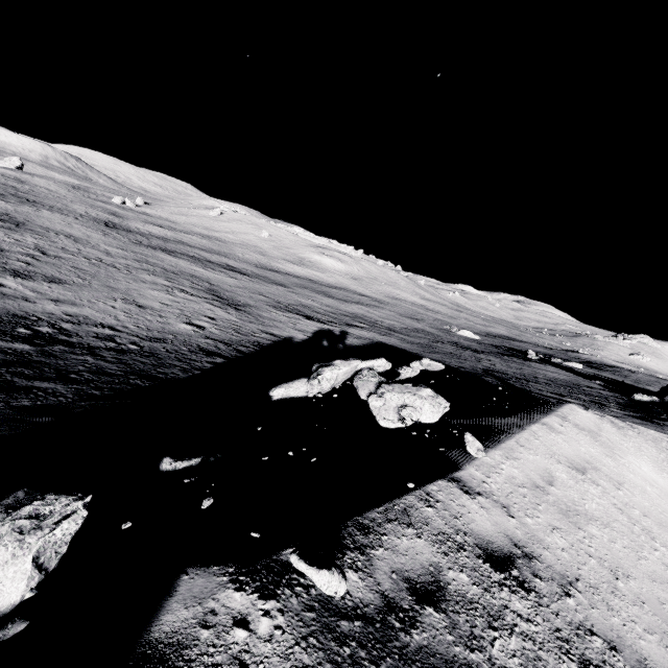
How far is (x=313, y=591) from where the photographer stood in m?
2.59

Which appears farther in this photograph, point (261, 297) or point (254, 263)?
point (254, 263)

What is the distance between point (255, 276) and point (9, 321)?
4115cm

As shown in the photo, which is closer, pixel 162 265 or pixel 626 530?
pixel 626 530

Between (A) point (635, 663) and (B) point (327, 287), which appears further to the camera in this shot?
(B) point (327, 287)

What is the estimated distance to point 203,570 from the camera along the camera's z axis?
8.39ft

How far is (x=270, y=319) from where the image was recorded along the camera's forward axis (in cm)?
3219

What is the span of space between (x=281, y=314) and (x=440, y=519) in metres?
32.8

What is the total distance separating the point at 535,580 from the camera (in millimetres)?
3809

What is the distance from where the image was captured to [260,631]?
219cm

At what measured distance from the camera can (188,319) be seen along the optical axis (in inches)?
973

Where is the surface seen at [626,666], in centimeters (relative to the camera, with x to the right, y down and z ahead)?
(295, 335, 336)

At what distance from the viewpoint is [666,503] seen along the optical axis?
7043mm

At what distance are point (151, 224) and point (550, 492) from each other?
3618 inches

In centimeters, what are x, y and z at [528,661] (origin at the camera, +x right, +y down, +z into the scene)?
(170, 286, 292)

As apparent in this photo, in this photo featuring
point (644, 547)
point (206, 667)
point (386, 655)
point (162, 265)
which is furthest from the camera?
point (162, 265)

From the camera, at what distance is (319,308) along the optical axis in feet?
152

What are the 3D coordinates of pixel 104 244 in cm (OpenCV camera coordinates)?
(-2883, -1123, 4203)

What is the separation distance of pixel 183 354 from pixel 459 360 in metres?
27.7

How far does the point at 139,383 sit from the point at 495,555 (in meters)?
12.9

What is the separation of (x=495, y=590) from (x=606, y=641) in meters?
1.38

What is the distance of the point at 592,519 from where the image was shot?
18.0 ft

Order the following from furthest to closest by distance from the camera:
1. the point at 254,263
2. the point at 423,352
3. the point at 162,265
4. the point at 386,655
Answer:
the point at 254,263 > the point at 162,265 > the point at 423,352 > the point at 386,655
